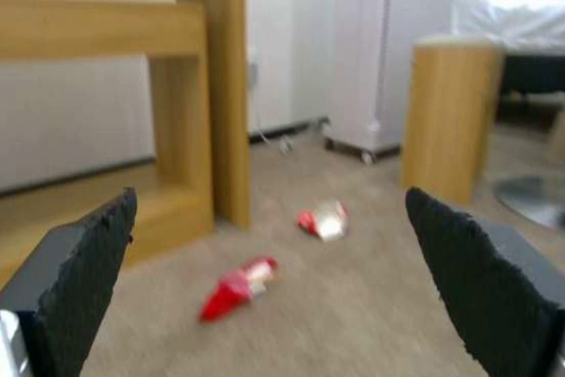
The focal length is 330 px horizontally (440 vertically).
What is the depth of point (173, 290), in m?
0.81
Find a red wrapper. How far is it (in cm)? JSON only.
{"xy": [235, 287], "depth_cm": 74.1}
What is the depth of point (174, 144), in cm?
110.9
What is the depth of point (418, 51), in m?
1.17
